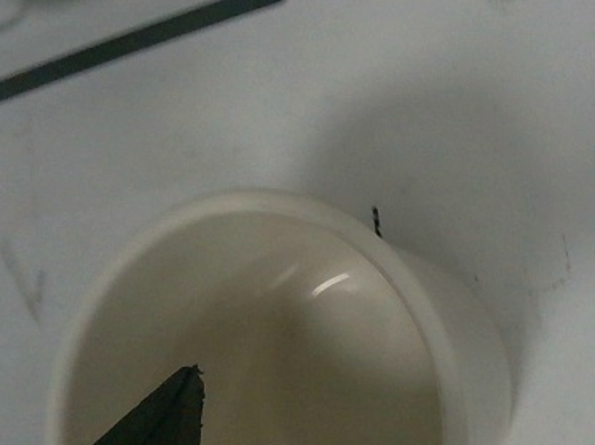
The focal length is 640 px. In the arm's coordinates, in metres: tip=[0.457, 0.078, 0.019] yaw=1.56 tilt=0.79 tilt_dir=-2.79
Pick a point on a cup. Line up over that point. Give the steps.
Cup: at (273, 396)
Spot straight below the gripper: (457, 368)
Error right in the image ≈ -0.084 m
Error up in the image ≈ -0.012 m
Image right, in the arm's axes = (cos(yaw), sin(yaw)) = (cos(1.56), sin(1.56)) = (0.011, 1.000)
Image up, in the arm's axes = (-sin(yaw), cos(yaw)) = (-1.000, 0.011)
Move = error right × image right + error up × image up = -0.084 × (0.011, 1.000) + (-0.012) × (-1.000, 0.011) = (0.011, -0.084) m
Goal = tip + move = (0.457, 0.078) + (0.011, -0.084) = (0.468, -0.006) m
Length of the move = √(0.011² + (-0.084)²) = 0.085 m
Already lined up (within 0.02 m)? 0.085 ≥ 0.02, so no
